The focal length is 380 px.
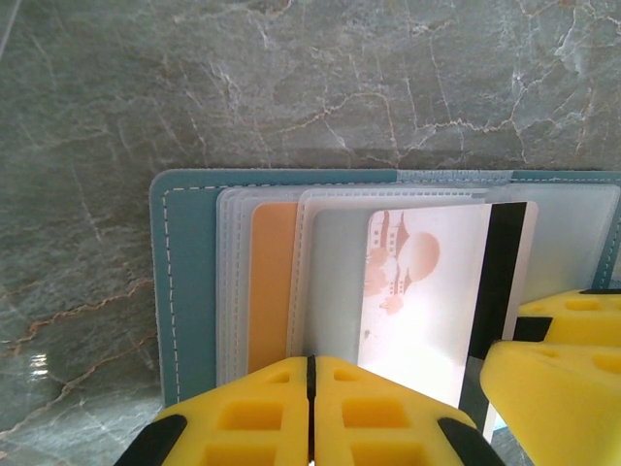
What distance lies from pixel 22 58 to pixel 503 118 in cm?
11.4

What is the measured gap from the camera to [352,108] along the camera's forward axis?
90 millimetres

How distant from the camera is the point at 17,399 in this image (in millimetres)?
81

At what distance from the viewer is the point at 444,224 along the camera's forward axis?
93 millimetres

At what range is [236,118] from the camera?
81mm

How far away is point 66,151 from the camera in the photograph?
0.232ft

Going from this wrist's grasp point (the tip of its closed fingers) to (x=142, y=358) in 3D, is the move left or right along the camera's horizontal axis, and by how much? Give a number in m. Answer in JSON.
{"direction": "left", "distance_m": 0.039}

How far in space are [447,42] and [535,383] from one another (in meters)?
0.087

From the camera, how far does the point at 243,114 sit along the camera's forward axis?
0.266 ft

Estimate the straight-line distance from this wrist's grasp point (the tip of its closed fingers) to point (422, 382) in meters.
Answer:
0.035

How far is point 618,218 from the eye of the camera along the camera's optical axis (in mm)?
135

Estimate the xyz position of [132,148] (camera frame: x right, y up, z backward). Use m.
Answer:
(-0.034, 0.017, -0.075)

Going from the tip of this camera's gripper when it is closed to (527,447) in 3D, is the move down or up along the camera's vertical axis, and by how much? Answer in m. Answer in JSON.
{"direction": "down", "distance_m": 0.018}

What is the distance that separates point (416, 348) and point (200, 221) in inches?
2.58

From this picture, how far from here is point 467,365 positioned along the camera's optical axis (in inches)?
4.32

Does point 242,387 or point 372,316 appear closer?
point 242,387

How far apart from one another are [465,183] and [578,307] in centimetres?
6.1

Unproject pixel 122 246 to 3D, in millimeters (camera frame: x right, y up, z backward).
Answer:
(-38, -3, -80)

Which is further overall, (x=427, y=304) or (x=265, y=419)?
(x=427, y=304)

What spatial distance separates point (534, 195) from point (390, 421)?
0.084 meters

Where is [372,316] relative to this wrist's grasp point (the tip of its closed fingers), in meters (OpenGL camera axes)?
(0.015, 0.014, 0.000)

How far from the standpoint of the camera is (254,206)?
0.076 metres

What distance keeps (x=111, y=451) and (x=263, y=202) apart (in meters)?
0.073

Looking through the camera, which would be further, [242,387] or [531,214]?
[531,214]

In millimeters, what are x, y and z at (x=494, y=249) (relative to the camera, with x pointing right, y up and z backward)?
(49, -4, -99)
